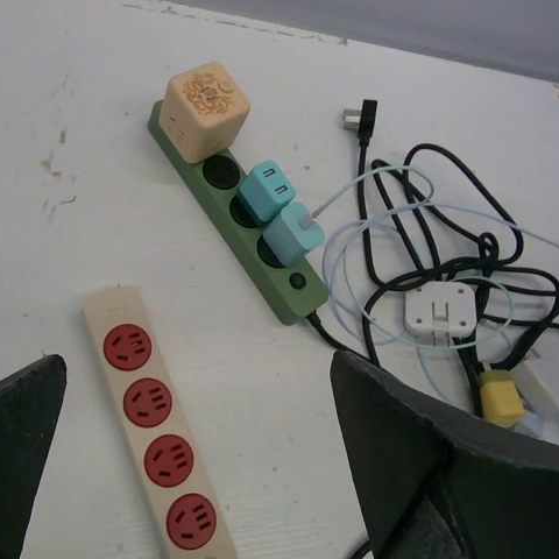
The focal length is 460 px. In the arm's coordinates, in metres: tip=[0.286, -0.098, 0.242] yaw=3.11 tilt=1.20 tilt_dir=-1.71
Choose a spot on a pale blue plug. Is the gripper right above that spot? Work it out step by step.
Pale blue plug: at (290, 241)
Where the gripper would land: (135, 407)
Gap right in the image ≈ 0.117 m
Gap up in the image ≈ 0.136 m
Image right, in the arm's axes = (cos(yaw), sin(yaw)) = (cos(3.11), sin(3.11)) = (-1.000, 0.032)
Image up, in the arm's axes = (-sin(yaw), cos(yaw)) = (-0.032, -1.000)
Move = gap right × image right + gap up × image up = 0.117 × (-1.000, 0.032) + 0.136 × (-0.032, -1.000) = (-0.121, -0.132) m
New position = tip + move = (0.286, -0.098) + (-0.121, -0.132) = (0.165, -0.230) m
Distance to move = √((-0.121)² + (-0.132)²) = 0.179 m
Lined up (within 0.02 m)? 0.179 ≥ 0.02, so no
